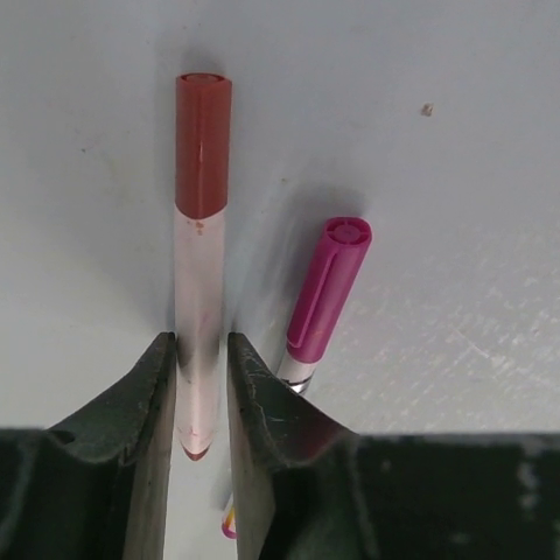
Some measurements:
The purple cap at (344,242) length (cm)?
around 4 centimeters
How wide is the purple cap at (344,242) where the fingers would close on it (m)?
Best guess: 0.01 meters.
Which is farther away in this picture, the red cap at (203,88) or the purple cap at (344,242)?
Looks like the purple cap.
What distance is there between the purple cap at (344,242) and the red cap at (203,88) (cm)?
Around 5 centimeters, point to point.
